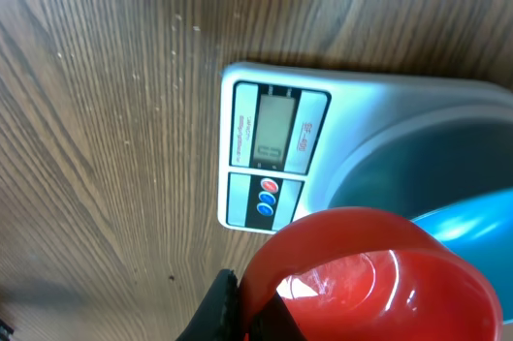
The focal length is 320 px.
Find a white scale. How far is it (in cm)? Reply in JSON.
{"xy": [308, 120], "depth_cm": 19.1}
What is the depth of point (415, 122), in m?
0.18
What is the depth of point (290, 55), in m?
0.18
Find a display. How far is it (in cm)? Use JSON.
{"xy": [276, 109], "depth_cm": 18.8}
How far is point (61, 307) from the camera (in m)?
0.44
